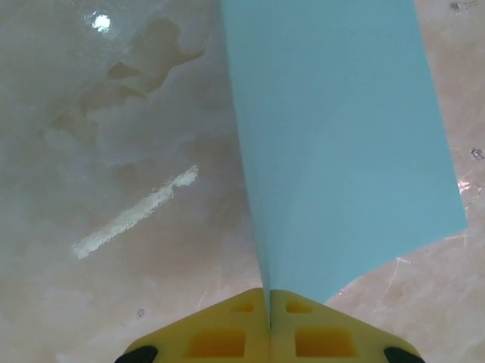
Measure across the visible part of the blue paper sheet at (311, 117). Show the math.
Physical size ≈ 10.6 cm
Edge pixels: (239, 129), (436, 97)
Size in the image = √((436 - 239)² + (129 - 97)²) = 200 px
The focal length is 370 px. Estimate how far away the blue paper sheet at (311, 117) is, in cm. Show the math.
Distance from the camera = focal length × physical size / size in the image = 370 × 10.6 / 200 = 19.6 cm
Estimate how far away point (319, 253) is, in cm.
19.3
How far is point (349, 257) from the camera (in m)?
0.196
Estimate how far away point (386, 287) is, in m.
0.201
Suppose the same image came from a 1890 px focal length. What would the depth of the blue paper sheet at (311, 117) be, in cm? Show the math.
Distance from the camera = focal length × physical size / size in the image = 1890 × 10.6 / 200 = 100.2 cm
